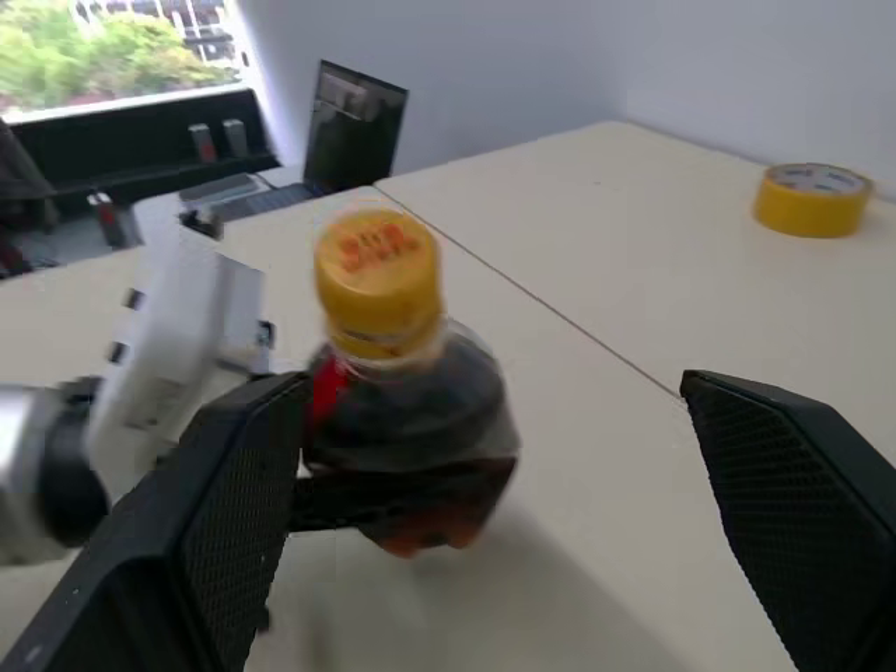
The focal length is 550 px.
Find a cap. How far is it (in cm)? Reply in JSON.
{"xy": [377, 279], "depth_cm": 11.7}
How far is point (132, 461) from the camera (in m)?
0.138
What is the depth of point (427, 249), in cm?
12.1
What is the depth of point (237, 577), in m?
0.068
